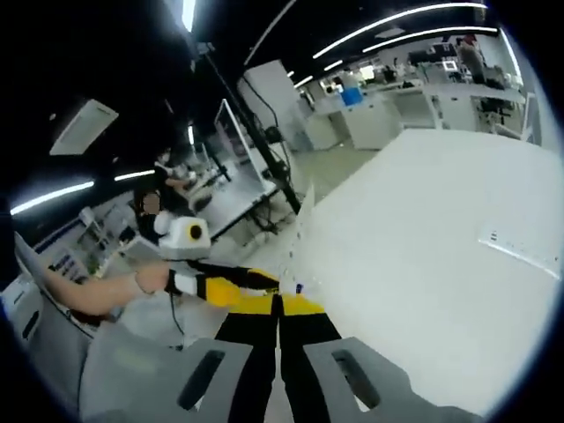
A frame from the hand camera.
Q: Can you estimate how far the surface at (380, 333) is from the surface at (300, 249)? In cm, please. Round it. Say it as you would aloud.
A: Twenty-seven centimetres.
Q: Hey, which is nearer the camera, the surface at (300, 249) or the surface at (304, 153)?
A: The surface at (300, 249).
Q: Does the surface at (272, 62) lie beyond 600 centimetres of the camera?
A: No.
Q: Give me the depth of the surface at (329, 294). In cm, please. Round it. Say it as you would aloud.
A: Thirty centimetres.
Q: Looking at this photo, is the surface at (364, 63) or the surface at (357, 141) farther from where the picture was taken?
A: The surface at (364, 63).
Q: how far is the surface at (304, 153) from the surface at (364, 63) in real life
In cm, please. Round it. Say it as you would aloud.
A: Three hundred twenty-five centimetres.
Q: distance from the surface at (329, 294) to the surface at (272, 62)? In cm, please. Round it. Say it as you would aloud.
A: Five hundred ten centimetres.
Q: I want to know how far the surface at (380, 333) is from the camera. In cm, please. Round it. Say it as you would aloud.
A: Nineteen centimetres.
